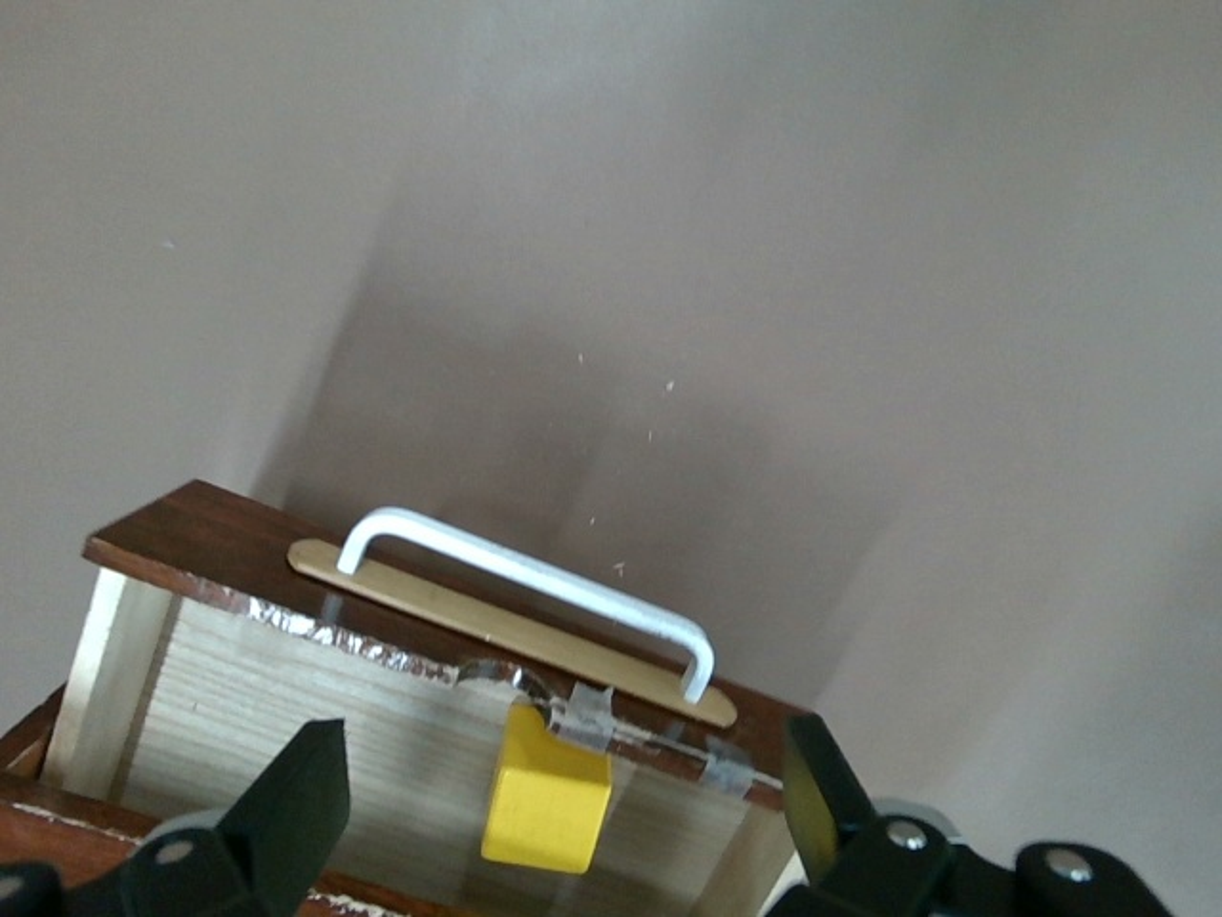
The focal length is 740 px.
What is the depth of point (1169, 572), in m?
0.491
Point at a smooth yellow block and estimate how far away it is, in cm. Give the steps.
Pixel: (554, 784)
Opposite edges: (494, 779), (608, 803)
Span in the image = √((608 − 494)² + (803 − 779)²) = 116 px
True span ≈ 5.0 cm
Distance = focal length × true span / span in the image = 740 × 5.0 / 116 = 31.9 cm
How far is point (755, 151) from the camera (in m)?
0.405
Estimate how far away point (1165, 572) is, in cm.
49.1
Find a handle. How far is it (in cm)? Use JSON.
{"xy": [478, 553], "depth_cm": 30.5}
